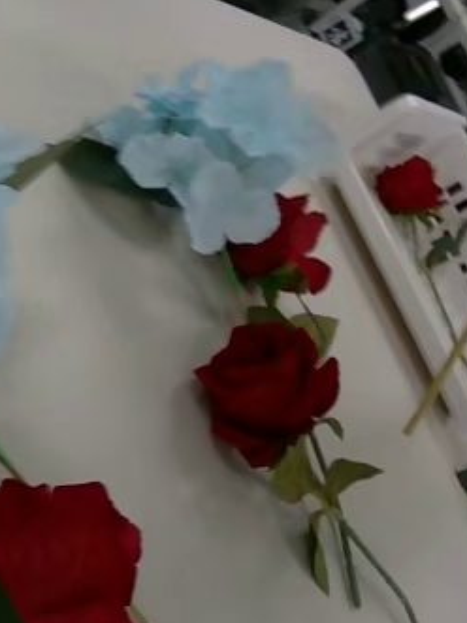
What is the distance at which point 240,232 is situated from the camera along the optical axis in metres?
0.474

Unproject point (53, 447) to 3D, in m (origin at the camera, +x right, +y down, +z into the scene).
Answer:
(-0.089, 0.067, 0.359)

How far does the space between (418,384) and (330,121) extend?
0.369 metres

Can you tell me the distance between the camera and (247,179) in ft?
1.552

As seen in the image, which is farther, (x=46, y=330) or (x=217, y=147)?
(x=217, y=147)

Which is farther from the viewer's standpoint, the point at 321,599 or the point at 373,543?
the point at 373,543

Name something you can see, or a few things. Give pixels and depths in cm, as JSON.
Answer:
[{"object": "rose", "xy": [409, 185], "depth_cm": 89.5}]

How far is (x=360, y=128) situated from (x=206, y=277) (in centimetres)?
36.3

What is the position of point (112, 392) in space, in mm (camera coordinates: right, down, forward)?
(-68, 46, 411)

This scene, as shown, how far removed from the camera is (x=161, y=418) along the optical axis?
43.4 cm

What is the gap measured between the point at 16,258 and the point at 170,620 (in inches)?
8.18

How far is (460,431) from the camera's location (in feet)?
2.736

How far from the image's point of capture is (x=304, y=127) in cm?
48.5

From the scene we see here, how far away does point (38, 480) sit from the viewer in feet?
1.121

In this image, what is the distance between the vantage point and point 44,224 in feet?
1.407

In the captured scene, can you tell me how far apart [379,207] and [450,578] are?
1.466 ft

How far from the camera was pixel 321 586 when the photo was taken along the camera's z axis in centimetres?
48.5

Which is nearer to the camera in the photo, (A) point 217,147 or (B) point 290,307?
(A) point 217,147
